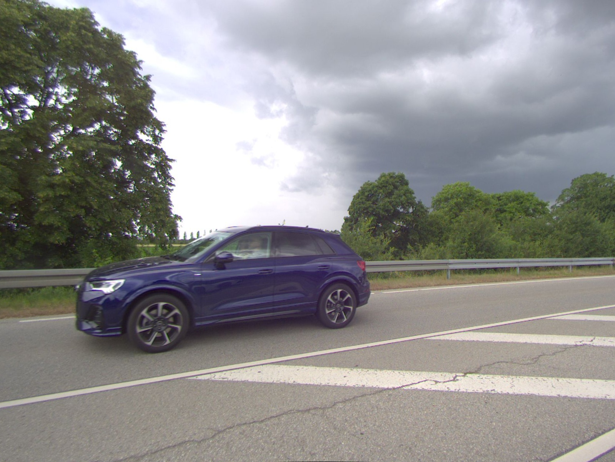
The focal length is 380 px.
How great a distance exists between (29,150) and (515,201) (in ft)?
182

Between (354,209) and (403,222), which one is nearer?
(354,209)

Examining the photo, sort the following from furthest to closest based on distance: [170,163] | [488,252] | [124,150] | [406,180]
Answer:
[406,180], [488,252], [170,163], [124,150]

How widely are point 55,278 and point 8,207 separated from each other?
188 inches

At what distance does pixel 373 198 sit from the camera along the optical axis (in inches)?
1575

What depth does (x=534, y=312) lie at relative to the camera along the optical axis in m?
7.11

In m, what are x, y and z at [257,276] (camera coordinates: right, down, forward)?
(-0.70, 0.62, 5.38)

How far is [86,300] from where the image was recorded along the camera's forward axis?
292 inches

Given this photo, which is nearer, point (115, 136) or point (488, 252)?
point (115, 136)

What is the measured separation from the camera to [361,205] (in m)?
39.2

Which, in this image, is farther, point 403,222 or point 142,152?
point 403,222

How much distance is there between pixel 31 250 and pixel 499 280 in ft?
47.1

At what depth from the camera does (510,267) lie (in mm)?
14860

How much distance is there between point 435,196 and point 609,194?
78.6 ft

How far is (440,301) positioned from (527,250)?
12.2 metres

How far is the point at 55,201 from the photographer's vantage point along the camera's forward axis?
405 inches

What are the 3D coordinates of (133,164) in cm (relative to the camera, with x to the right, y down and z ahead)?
(-587, -214, 1312)

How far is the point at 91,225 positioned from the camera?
38.7ft

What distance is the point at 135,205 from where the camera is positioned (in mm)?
12685

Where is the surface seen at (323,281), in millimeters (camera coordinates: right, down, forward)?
(252, 764, 5946)

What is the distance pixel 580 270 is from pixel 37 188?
795 inches

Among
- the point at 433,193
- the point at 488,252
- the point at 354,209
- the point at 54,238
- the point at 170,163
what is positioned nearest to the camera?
the point at 54,238

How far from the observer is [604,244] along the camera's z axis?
68.6ft
